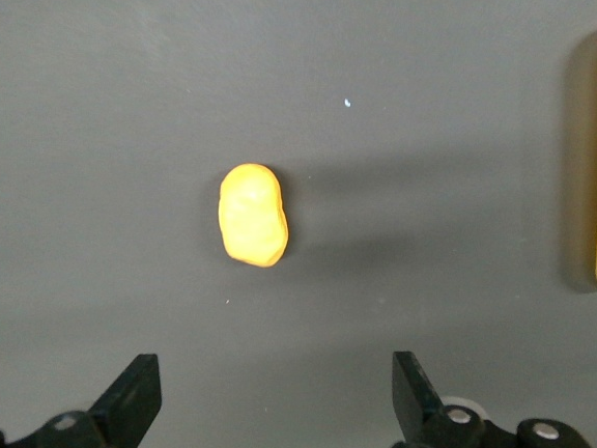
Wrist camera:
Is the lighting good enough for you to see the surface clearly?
Yes, the light is soft and the surface shows clearly, with only faint shadows.
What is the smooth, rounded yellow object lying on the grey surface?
A yellow lump, perhaps a toy potato
Please tell me the depth of point (346, 96) as seen from the camera. No need to be exact. Tell me briefly.
Maybe 14 in.
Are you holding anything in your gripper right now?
No, the black fingers are apart with nothing visible between them.
